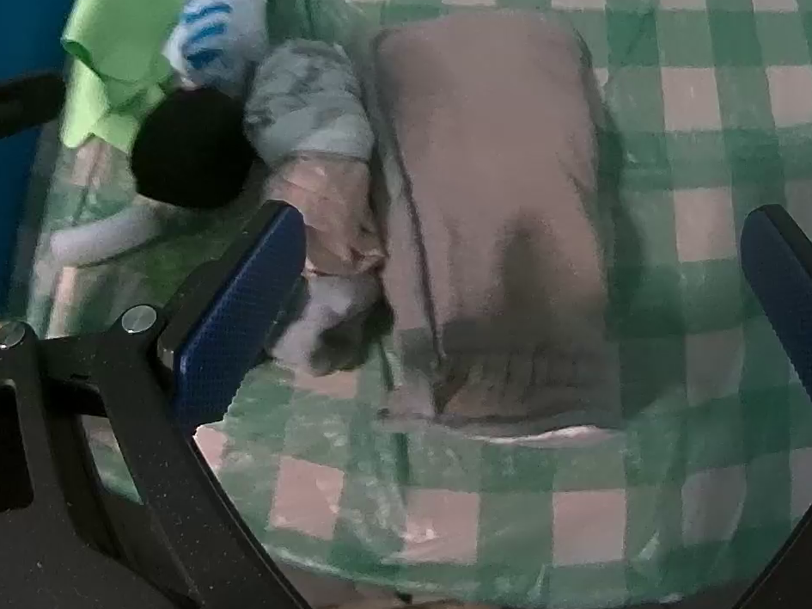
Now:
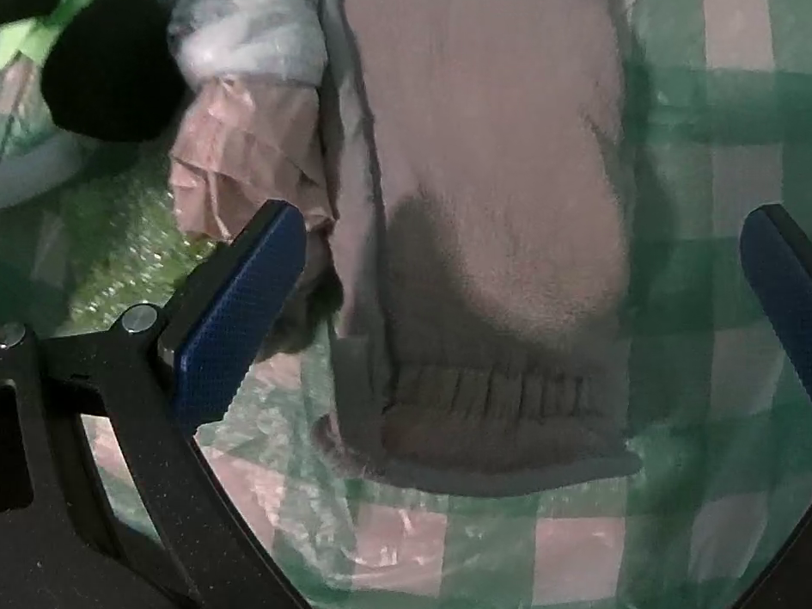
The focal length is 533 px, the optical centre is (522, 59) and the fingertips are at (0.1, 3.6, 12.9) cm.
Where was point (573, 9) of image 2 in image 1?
[557, 91]
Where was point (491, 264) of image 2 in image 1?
[505, 281]
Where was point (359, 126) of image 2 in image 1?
[401, 189]
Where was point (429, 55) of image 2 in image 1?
[450, 134]
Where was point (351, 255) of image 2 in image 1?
[401, 284]
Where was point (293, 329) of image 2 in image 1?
[348, 347]
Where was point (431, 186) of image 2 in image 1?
[458, 228]
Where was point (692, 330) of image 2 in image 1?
[668, 335]
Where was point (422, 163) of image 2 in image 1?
[449, 212]
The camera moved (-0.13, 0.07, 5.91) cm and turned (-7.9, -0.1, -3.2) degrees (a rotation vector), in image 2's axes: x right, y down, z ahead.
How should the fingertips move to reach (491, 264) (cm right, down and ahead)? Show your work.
Match in image 1: (505, 281)
Lens distortion: too large to triangulate
Depth by eye ≈ 12.9 cm
Right of the camera ≈ -0.8 cm
Down from the camera ≈ 5.2 cm
Offset = (right, down, depth) - fingertips = (-0.8, 5.2, 12.9) - (0.1, 3.6, 12.9) = (-0.9, 1.6, 0.0) cm
Would the fingertips close on that exact spot? maybe
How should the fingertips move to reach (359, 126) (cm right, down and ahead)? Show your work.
Match in image 1: (401, 189)
Lens distortion: small
With the camera's turn undone = (401, 189) rotated by (7.9, 0.1, 3.2) degrees = (400, 107)
Shift in x = 400 - 359 = 41 px
Pixels from centre = 400 - 522 = -122 px
Depth = (focal length × move right - pixels from centre × move ahead) / shift = (533 × (-0.13) - (-122) × 5.91) / 41 = (-69.29 - (-721.02)) / 41 = 651.73 / 41 = 15.9 cm
Right of the camera ≈ -5.1 cm
Down from the camera ≈ 2.1 cm
Offset = (right, down, depth) - fingertips = (-5.1, 2.1, 15.9) - (0.1, 3.6, 12.9) = (-5.2, -1.5, 3.0) cm
Would the fingertips close on that exact spot? no
